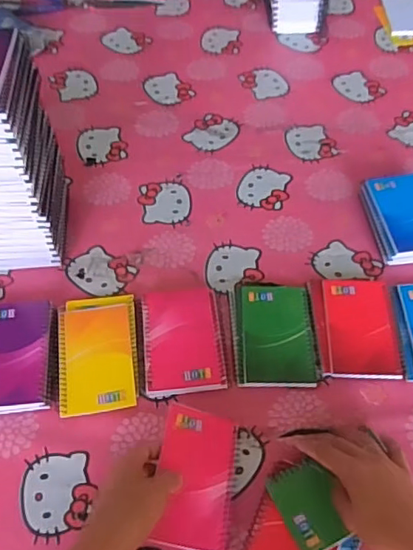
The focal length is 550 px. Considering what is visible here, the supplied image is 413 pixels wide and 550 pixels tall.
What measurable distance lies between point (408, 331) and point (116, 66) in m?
0.68

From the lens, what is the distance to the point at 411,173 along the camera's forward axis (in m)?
0.81

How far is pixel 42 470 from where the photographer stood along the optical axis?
0.57 meters

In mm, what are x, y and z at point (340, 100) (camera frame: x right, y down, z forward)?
(226, -292, 922)

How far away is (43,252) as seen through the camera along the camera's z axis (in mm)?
692

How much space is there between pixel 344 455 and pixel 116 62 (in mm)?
785

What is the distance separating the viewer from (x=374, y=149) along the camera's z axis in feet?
2.79

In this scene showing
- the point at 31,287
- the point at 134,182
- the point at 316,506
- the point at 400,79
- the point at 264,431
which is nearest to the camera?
the point at 316,506

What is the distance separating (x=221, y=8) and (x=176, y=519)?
966 mm

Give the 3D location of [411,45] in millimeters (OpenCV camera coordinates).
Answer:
(383, -429, 1025)

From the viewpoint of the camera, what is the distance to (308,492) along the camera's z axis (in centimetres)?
53.5

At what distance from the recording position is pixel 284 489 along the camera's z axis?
531mm

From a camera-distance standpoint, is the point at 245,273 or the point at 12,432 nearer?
the point at 12,432

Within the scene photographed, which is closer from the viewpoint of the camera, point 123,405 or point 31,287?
point 123,405

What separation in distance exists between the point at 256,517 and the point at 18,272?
1.375ft

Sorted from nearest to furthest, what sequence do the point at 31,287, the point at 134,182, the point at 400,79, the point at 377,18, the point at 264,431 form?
the point at 264,431
the point at 31,287
the point at 134,182
the point at 400,79
the point at 377,18

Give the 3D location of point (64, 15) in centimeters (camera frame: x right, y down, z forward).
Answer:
(-27.3, -50.2, 108.8)

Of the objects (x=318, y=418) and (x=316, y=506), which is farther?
(x=318, y=418)

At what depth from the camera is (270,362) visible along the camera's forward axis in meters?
0.63

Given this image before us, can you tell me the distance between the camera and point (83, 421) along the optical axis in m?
0.59

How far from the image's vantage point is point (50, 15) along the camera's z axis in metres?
1.09

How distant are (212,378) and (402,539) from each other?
0.844 feet

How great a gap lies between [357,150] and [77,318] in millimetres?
500
